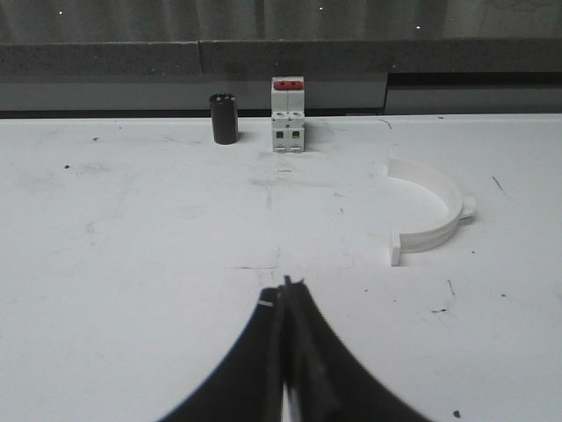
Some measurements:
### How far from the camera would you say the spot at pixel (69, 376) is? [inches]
10.4 in.

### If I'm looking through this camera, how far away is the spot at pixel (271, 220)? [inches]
15.3 in.

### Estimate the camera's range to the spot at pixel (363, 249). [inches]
13.9 in.

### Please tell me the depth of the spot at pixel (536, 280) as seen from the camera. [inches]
12.7 in.

